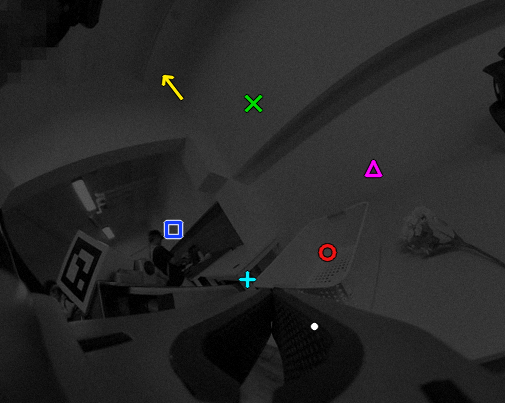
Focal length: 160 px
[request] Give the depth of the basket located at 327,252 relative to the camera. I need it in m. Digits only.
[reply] 0.565
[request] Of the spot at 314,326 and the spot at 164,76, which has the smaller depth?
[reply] spot at 314,326
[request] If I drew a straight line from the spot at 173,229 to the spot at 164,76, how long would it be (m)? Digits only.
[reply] 2.870
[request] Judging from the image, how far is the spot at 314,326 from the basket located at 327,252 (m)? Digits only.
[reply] 0.600
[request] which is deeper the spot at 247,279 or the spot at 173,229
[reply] spot at 173,229
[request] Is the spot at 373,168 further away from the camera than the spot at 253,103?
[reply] nope
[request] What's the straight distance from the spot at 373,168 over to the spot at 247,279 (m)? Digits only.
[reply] 1.201
